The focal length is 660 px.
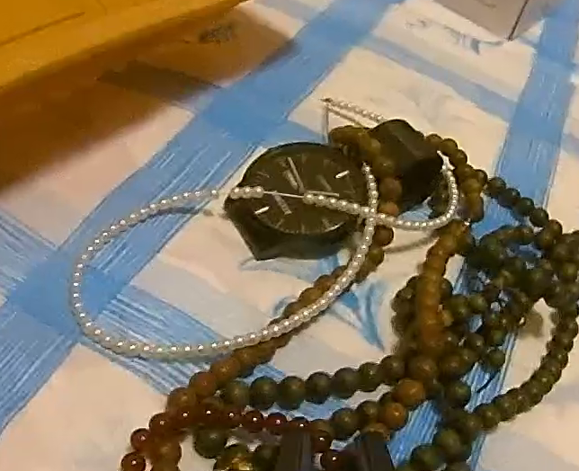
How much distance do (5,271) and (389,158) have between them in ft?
0.44

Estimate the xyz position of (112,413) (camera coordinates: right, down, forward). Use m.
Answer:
(-0.047, 0.046, 0.167)

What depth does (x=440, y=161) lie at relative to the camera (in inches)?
9.62

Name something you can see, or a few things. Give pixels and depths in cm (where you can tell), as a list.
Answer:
- white pearl necklace (154, 340)
- black watch (302, 200): 22.4 cm

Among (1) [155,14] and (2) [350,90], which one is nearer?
(1) [155,14]

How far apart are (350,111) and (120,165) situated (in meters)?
0.11

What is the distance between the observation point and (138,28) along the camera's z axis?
209 millimetres

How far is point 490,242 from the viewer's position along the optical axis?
23.3 centimetres

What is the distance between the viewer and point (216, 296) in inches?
8.01

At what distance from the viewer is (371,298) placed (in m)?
0.22

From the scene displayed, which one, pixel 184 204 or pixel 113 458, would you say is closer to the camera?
pixel 113 458

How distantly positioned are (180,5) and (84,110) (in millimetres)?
59

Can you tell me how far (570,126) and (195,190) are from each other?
0.22 meters

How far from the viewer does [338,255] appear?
0.23 meters

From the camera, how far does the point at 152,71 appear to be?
280mm

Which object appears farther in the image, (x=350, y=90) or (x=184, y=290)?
(x=350, y=90)

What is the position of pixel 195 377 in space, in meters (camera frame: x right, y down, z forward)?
(-0.025, 0.038, 0.176)

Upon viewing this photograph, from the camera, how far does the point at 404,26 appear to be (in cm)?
36.8
